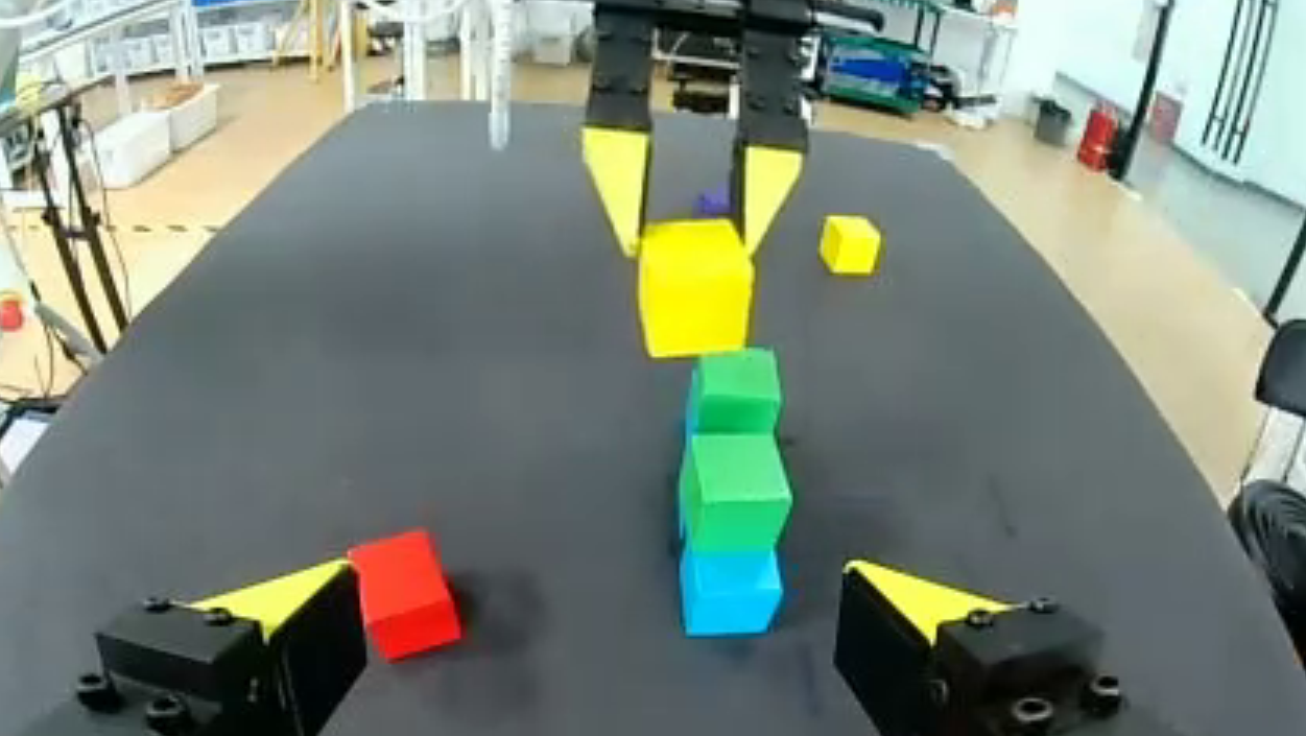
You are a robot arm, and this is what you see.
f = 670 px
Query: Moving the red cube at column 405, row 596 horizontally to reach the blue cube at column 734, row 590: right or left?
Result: right
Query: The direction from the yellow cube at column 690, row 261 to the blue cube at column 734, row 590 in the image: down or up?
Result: down
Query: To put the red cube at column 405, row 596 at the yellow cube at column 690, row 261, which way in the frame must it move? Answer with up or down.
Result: up
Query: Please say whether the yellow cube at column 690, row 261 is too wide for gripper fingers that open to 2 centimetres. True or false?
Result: true
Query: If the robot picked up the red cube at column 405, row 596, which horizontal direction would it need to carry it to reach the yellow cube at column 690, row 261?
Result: right
